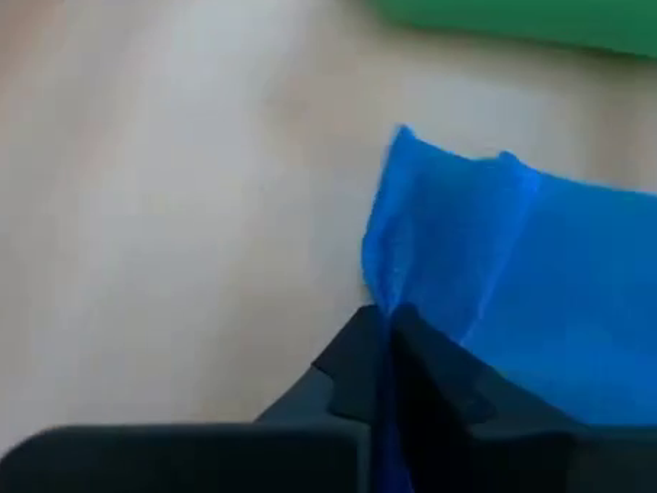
what is distance of the spot at 118,212 to the camera
roughly 131mm
Not the pixel distance, the real one: how far is the spot at 208,205 from the spot at 356,189?
roughly 41mm
Of the spot at 116,173 and the spot at 124,393, which one is farther from the camera?
the spot at 116,173
Quick one: the spot at 258,454 or the spot at 208,205, which is farther out from the camera?
the spot at 208,205
What distance separates the spot at 258,454 from the spot at 124,393?
roughly 90mm
distance camera the spot at 45,244
roughly 129mm
